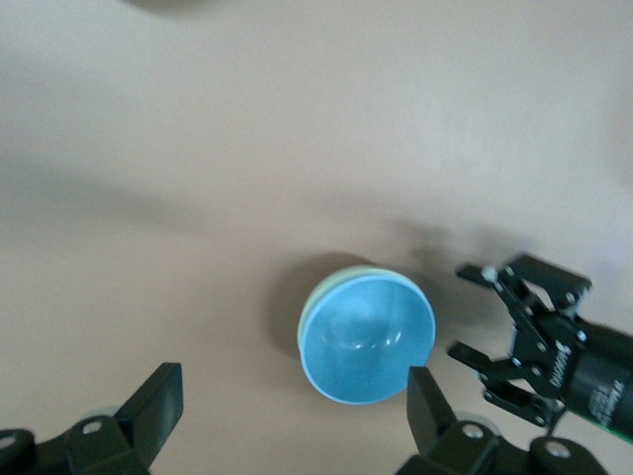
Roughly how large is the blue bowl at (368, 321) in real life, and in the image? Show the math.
Actual size ~ 13.4 cm
Edge pixels: (366, 266), (366, 403)
Apparent size = 403 - 266 = 137 px
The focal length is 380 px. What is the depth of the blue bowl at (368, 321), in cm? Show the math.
Depth = focal length * actual size / apparent size = 380 * 13.4 / 137 = 37.2 cm
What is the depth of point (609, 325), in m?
0.484
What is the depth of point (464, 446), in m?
0.098
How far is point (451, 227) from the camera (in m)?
0.410
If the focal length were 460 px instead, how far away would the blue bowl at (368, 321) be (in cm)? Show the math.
Depth = focal length * actual size / apparent size = 460 * 13.4 / 137 = 45.0 cm
